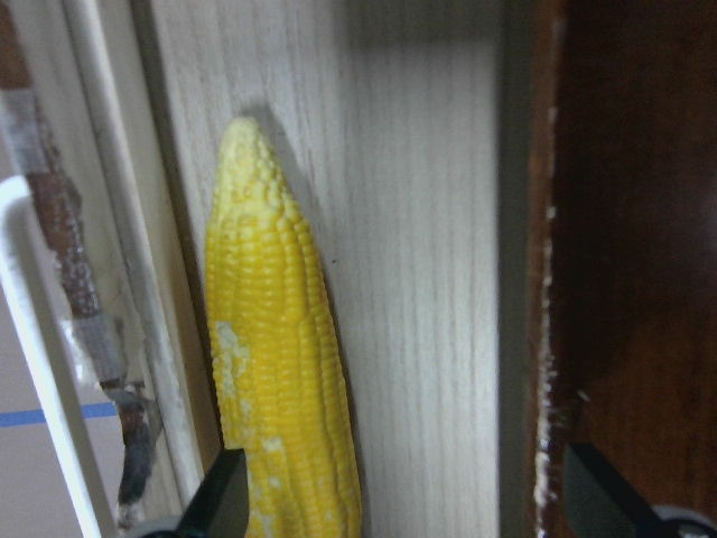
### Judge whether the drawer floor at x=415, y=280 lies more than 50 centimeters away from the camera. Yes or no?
no

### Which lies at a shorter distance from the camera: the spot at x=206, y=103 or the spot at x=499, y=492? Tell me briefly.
The spot at x=206, y=103, I think.

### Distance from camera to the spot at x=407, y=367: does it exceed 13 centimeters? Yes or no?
yes

